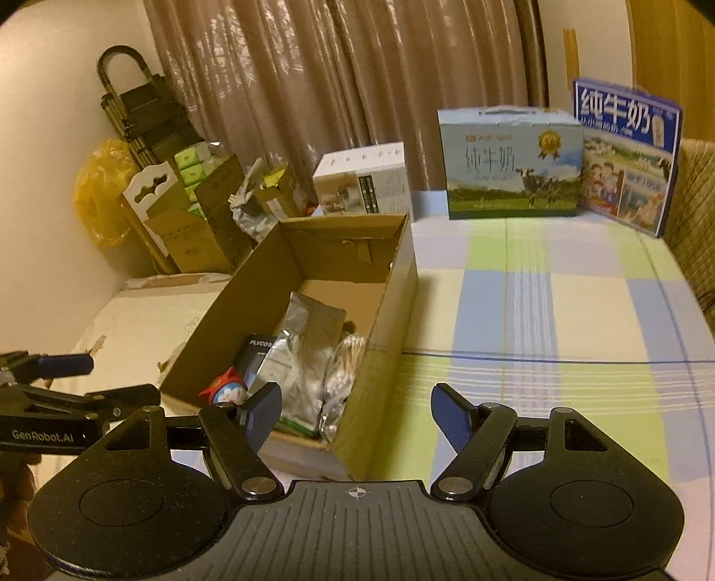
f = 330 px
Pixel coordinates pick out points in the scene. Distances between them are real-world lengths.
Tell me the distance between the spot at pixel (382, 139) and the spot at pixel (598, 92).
45.0 inches.
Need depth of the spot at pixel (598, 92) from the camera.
15.3 inches.
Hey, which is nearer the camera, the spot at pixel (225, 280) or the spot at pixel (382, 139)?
The spot at pixel (225, 280).
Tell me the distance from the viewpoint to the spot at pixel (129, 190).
43.4 inches.
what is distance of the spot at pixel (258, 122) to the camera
58.0 inches.
